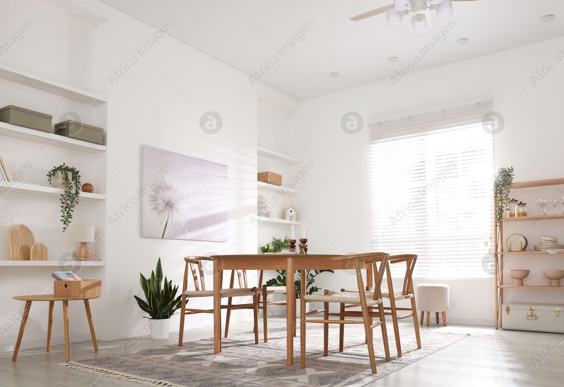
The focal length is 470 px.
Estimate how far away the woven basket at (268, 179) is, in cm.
674.6
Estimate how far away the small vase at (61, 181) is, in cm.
411.3
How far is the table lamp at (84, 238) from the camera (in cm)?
415.6
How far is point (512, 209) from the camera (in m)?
5.398
